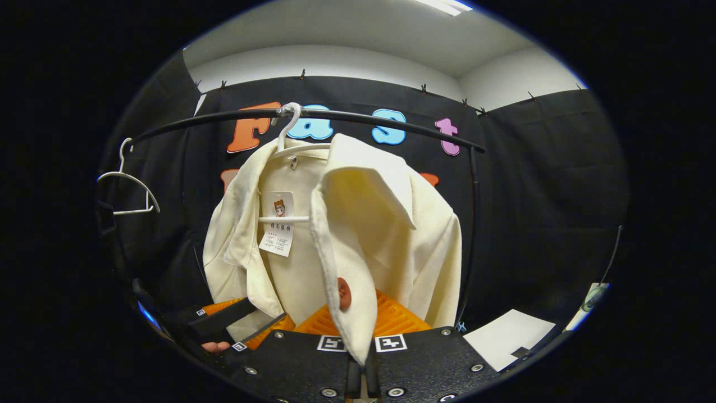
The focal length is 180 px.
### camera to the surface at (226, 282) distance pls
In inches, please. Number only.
8.9

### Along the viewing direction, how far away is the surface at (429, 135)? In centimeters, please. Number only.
31.9

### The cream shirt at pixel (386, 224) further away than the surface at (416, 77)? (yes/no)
no

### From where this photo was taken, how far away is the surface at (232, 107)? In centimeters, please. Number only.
71.8

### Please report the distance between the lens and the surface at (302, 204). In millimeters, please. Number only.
224

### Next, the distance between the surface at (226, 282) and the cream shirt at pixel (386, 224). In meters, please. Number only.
0.304

